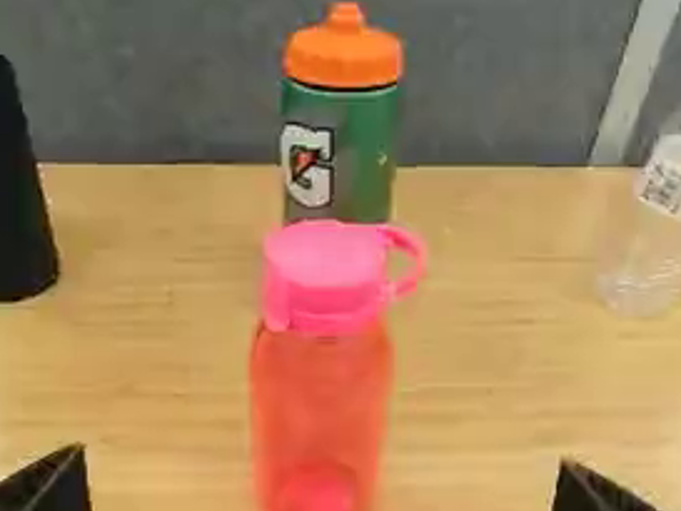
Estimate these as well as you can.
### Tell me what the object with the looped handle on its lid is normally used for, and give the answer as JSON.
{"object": "water bottle", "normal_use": "carrying and drinking water or other beverages"}

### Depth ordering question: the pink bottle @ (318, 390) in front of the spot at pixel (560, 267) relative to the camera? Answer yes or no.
yes

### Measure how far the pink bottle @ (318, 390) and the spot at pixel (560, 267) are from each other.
15 in

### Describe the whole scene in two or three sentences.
A light wooden tabletop holds a pinkish-red bottle in the middle, with a green and orange sports bottle behind it. A dark object stands at the left edge and a clear plastic bottle with a white label is at the right edge. Behind the table is a grey surface, and dark gripper tips show in the lower corners.

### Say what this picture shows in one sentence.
Several bottles stand on a light wooden surface, with a translucent pinkish-red one in front of a green one with an orange lid.

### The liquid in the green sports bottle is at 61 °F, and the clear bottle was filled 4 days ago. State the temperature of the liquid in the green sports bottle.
The liquid in the green sports bottle is at 61 °F.

